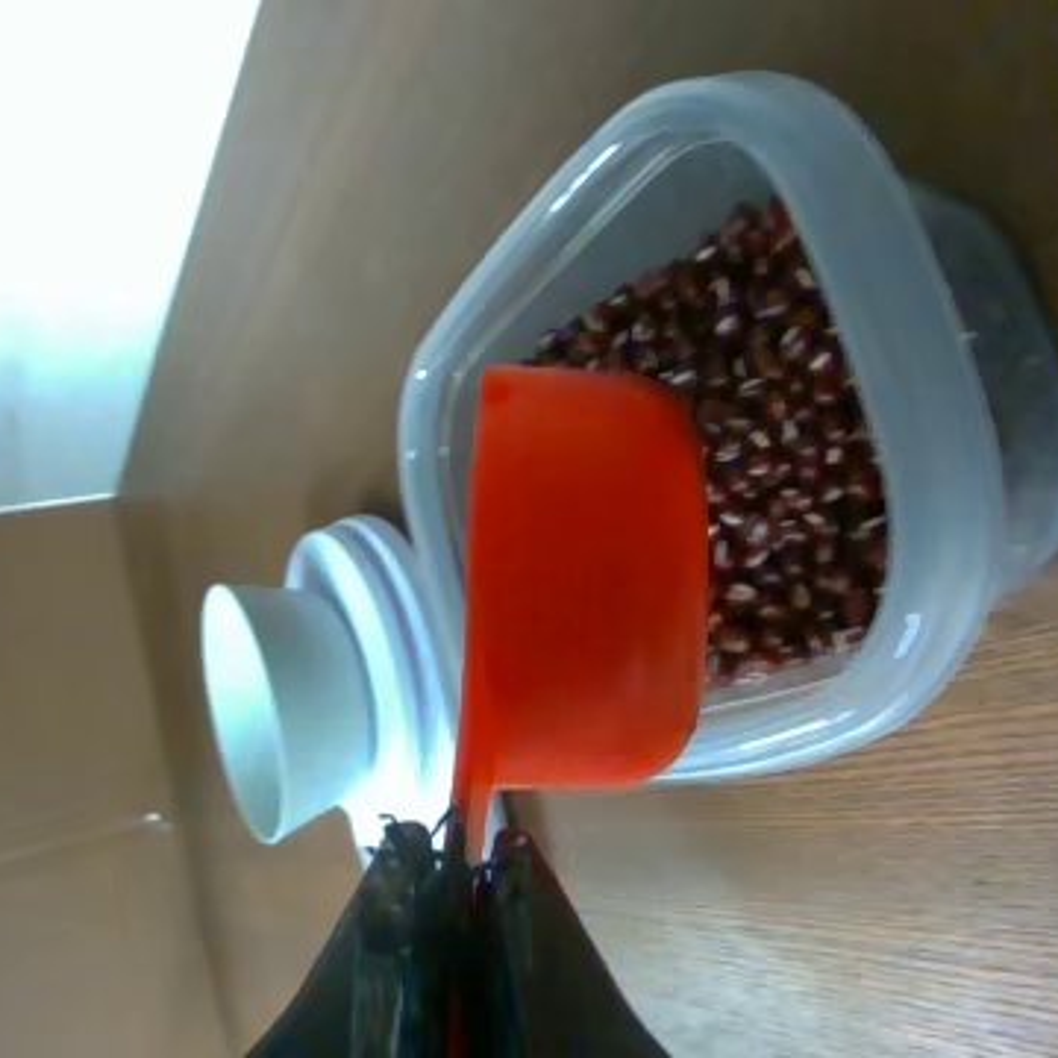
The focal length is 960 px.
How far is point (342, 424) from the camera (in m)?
0.510
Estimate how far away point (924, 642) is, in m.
0.135
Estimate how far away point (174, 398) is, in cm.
84.9
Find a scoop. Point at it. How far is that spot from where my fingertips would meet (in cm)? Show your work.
Where the fingertips would meet: at (475, 877), depth ≈ 9.5 cm
Scoop: at (586, 559), depth ≈ 10.9 cm
Ahead = object depth - fingertip depth = 10.9 - 9.5 = 1.4 cm
Right of the fingertips ≈ 1.3 cm
Down from the fingertips ≈ -3.1 cm
Distance = √(ahead² + right² + down²) = √(1.4² + 1.3² + (-3.1)²) = 3.6 cm
